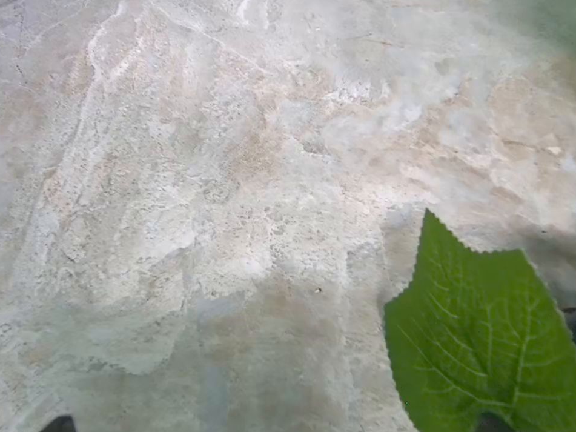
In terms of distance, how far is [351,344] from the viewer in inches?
6.67

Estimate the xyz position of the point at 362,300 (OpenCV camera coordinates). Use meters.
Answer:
(0.032, 0.034, 0.179)

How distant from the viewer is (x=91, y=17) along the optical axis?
25.2cm

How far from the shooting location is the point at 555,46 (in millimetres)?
289

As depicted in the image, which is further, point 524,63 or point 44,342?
point 524,63

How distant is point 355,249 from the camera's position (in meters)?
0.19

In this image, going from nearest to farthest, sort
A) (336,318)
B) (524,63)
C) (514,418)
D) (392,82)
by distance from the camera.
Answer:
1. (514,418)
2. (336,318)
3. (392,82)
4. (524,63)

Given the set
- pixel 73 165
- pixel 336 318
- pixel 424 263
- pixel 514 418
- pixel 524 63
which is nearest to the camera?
pixel 514 418

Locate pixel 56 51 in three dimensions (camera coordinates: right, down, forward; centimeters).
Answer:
(-13.7, -9.1, 23.3)

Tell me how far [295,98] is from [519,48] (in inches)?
6.68

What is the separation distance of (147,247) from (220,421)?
0.07 m

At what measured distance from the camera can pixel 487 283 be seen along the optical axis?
0.414ft

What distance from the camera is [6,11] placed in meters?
0.25

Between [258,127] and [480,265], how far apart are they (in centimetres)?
13.4

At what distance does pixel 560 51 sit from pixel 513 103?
0.243 ft

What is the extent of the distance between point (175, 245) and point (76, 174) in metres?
0.06

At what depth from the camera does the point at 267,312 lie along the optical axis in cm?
17.2

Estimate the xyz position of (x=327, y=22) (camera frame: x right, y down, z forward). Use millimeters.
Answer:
(26, -124, 275)

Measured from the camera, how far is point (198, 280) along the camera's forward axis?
0.17 m

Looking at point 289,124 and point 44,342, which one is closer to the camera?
point 44,342

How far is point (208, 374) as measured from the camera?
157mm

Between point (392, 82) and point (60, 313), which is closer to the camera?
point (60, 313)

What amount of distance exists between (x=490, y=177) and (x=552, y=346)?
0.13 m
